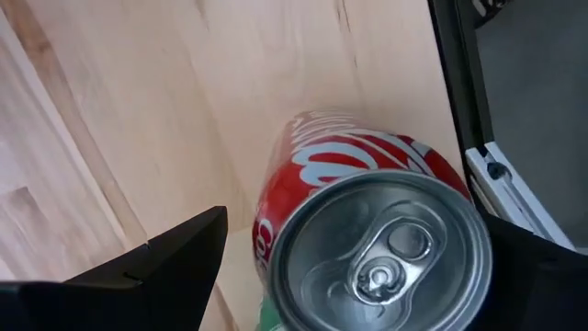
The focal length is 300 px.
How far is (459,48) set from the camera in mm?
181

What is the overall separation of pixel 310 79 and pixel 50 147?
16.9 cm

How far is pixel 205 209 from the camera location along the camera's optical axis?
199 mm

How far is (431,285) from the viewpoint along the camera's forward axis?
74 mm

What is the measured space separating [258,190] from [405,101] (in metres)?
0.110

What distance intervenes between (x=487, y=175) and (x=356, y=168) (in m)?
0.158

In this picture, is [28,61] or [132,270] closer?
[132,270]

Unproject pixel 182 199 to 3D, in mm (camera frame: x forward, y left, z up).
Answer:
(198, 75, -21)

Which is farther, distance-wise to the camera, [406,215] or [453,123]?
[453,123]

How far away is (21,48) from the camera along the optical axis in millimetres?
172

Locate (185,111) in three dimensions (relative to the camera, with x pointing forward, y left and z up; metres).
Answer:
(0.184, 0.068, 0.035)

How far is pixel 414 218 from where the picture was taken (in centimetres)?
6.9

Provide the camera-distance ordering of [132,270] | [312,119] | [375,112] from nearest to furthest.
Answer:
[132,270], [312,119], [375,112]

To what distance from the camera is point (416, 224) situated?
0.069 m

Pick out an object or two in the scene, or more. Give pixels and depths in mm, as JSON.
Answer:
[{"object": "rail", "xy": [459, 83], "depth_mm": 187}, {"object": "tabletop", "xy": [138, 92], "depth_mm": 180}, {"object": "red can", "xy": [357, 161], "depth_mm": 71}]

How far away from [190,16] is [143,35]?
0.030 metres

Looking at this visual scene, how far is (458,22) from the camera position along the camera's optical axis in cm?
17.7

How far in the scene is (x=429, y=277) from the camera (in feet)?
0.242
